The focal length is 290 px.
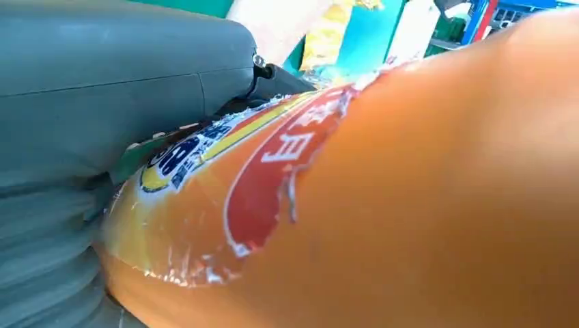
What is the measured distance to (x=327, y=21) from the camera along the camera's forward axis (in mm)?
447

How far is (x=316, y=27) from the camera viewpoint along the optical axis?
0.430m
